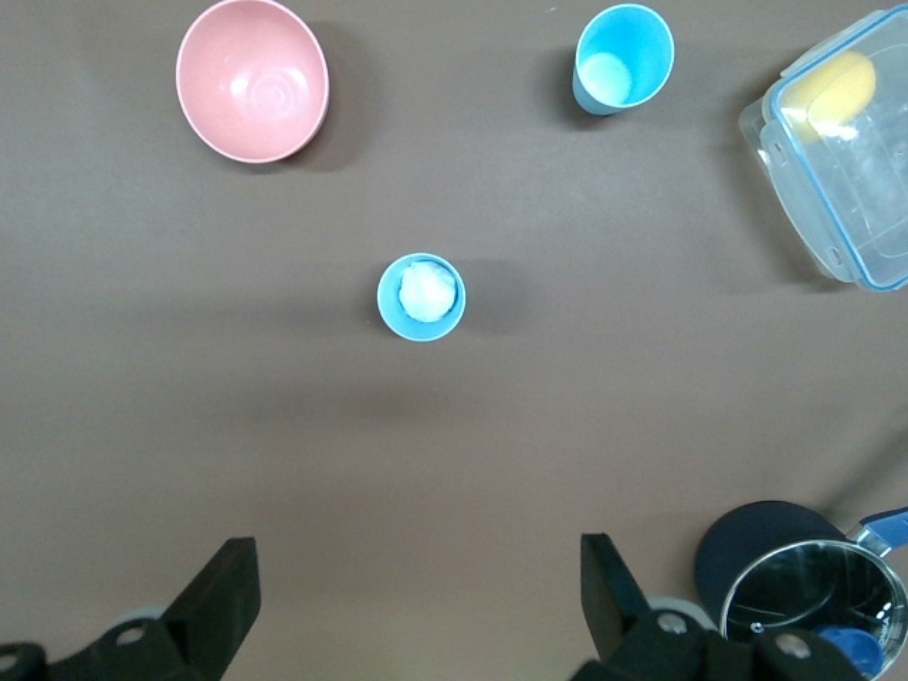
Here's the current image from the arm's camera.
What lateral offset separates the blue cup at <420, 332> from the gripper's fingertips? Answer in a sentence.

I'd say 0.021 metres left.

How much farther forward along the gripper's pointing direction is the blue cup at <420, 332> than the fingertips? Answer in a sentence.

I'd say 0.376 metres.

In the camera on the hand, the blue cup at <420, 332> is how much up or down from the gripper center line? Tell me briefly.

0.026 metres up.

